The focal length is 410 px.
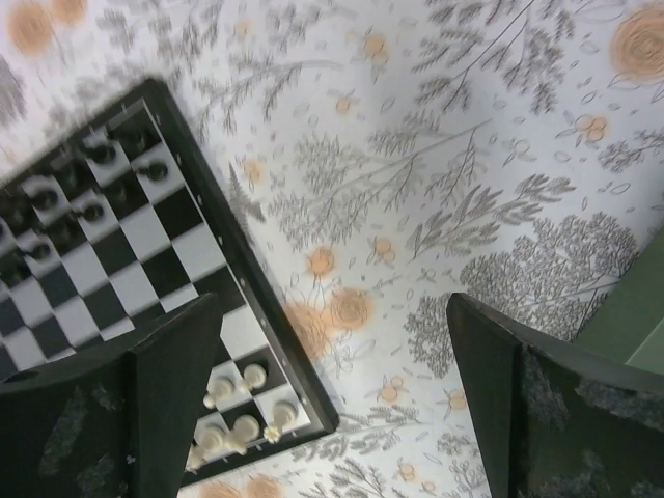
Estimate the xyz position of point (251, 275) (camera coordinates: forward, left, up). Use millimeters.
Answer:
(284, 59, -15)

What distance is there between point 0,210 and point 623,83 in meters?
0.440

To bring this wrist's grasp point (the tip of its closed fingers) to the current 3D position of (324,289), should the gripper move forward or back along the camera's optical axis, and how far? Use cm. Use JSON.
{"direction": "forward", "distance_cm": 14.1}

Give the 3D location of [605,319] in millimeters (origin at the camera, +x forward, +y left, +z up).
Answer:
(238, -159, -39)

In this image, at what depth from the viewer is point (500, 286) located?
0.867 feet

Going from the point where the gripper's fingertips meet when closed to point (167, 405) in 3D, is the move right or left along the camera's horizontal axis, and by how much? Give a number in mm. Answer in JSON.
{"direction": "left", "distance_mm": 43}

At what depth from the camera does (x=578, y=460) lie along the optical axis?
7.0 centimetres

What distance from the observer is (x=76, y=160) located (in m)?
0.298

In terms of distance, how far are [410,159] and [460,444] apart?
7.94 inches

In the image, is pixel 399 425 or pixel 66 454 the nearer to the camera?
pixel 66 454

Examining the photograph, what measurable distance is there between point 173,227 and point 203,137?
0.226ft

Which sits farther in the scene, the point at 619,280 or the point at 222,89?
the point at 222,89

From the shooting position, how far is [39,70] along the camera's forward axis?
1.031 feet

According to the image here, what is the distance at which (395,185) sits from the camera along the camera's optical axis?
0.882 feet

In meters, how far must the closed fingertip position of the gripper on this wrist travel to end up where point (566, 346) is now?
0.078

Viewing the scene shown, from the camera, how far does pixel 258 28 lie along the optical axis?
0.273 meters

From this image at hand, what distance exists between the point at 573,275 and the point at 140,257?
29.8 centimetres

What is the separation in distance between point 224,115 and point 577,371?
0.273m

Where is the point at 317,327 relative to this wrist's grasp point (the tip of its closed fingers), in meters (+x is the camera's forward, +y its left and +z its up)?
(0.146, 0.011, -0.034)

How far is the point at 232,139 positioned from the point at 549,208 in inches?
8.51

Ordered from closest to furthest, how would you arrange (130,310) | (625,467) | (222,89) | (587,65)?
(625,467), (587,65), (222,89), (130,310)

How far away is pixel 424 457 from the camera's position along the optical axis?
292 millimetres

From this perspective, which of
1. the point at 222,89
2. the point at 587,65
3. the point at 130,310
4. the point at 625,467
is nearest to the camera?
the point at 625,467

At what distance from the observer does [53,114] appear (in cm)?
31.8

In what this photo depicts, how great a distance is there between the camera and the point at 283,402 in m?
0.292

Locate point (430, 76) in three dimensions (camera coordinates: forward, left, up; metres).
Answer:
(0.255, -0.059, 0.112)

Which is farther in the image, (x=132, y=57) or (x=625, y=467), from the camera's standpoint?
(x=132, y=57)
